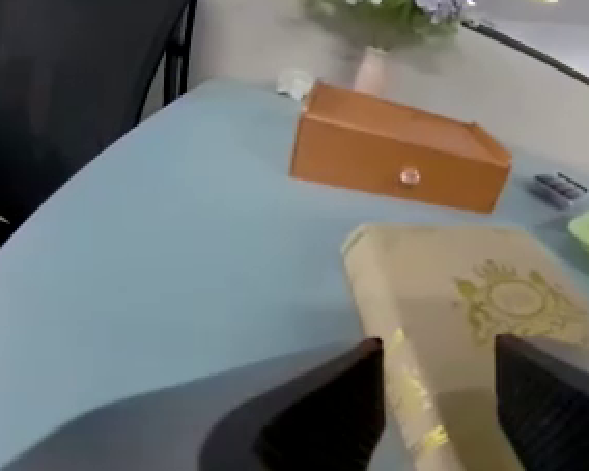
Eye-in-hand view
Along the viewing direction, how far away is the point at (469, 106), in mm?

590 mm

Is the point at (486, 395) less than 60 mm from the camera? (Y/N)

N

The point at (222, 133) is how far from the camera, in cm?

39.5 cm

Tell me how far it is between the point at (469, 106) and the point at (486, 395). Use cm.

67.8 cm

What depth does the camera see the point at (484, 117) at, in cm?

60.1 cm

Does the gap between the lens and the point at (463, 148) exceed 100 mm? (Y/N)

Y

